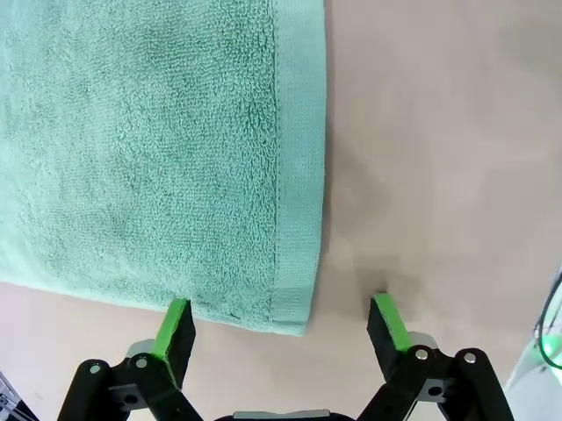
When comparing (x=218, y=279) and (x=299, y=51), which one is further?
(x=218, y=279)

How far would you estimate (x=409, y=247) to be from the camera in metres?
0.13

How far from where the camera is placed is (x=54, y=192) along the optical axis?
150 mm

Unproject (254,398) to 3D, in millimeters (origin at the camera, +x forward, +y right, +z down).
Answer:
(188, -16, 120)

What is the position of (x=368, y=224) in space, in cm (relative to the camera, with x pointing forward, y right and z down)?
(12.9, 3.7, 0.3)

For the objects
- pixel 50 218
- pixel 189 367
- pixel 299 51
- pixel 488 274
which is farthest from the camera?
pixel 189 367

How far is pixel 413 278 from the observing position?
136 mm

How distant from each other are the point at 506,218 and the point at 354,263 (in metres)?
0.07

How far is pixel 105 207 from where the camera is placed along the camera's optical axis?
147 millimetres

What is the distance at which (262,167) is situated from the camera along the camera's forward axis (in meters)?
0.13

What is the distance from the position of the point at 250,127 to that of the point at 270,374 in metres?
0.14

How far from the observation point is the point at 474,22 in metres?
0.09

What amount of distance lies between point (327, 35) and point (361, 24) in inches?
0.54

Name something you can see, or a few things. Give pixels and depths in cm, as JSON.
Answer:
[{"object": "towel", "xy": [159, 149], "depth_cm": 13.1}]

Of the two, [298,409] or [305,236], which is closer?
[305,236]

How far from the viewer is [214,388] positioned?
190mm

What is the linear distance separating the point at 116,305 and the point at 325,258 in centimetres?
13.1

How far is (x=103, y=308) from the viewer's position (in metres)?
0.18
